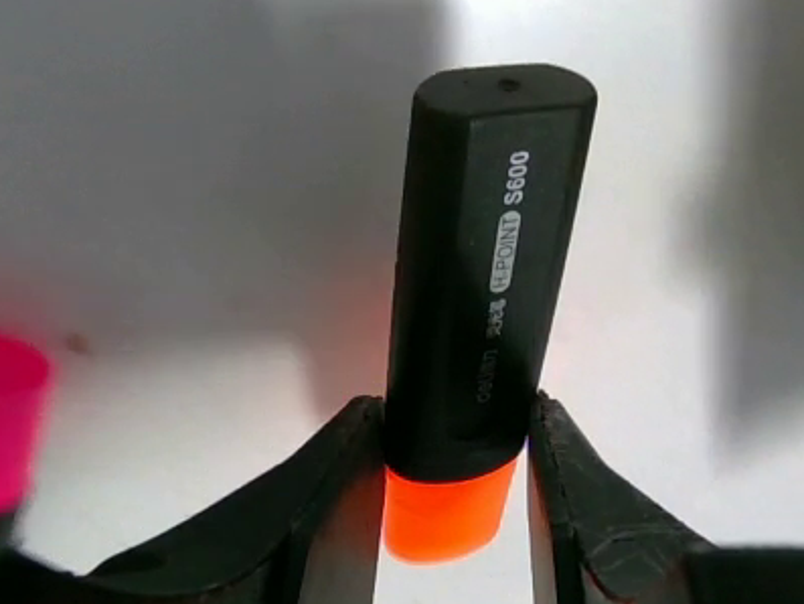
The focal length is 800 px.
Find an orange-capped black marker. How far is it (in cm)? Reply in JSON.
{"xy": [497, 134], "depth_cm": 9.8}
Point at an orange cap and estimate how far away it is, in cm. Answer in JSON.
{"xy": [448, 519], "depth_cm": 14.8}
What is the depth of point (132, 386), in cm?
15.9
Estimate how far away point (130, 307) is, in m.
0.15
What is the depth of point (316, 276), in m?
0.16
